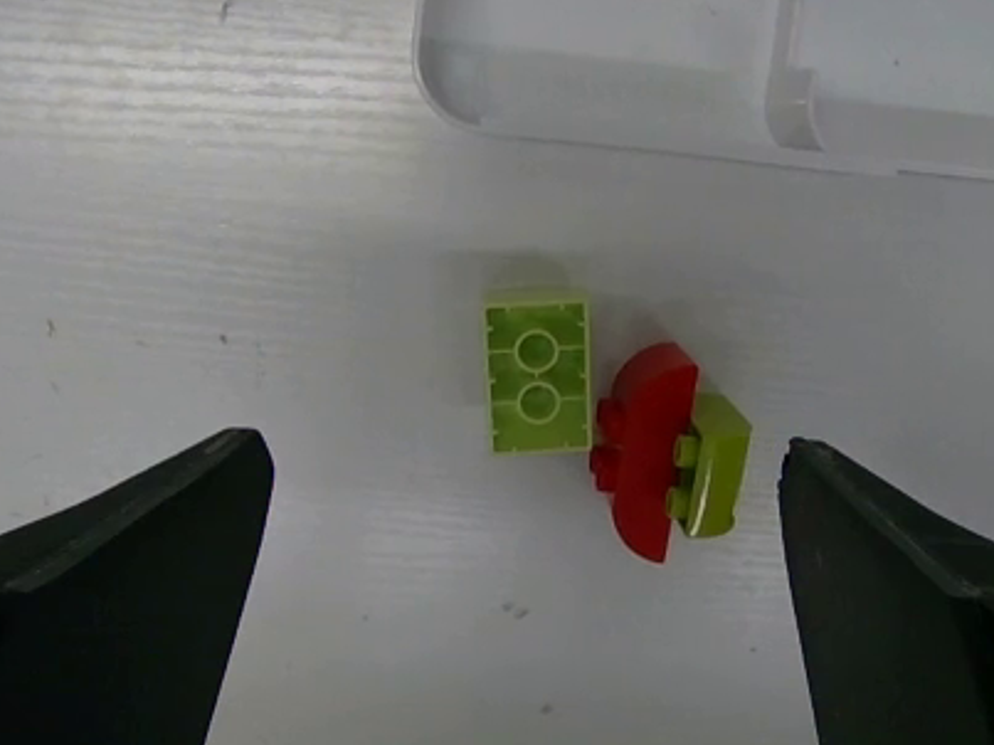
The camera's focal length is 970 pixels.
Prompt: What about the red lego at column 642, row 418, within 100 mm of the jaw tips? True or false?
Response: false

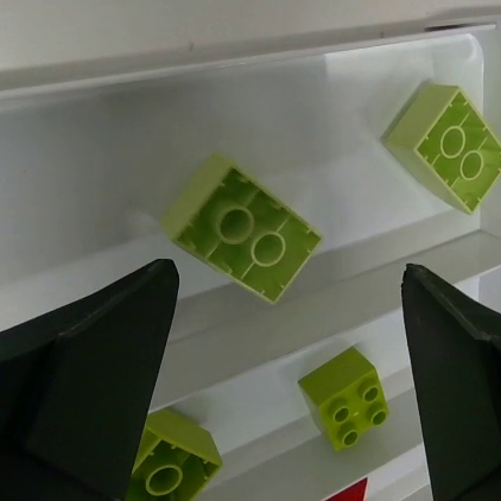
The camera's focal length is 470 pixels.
Prompt: What about the lime brick at column 343, row 388, within 110 mm of the jaw tips? True or false?
Response: true

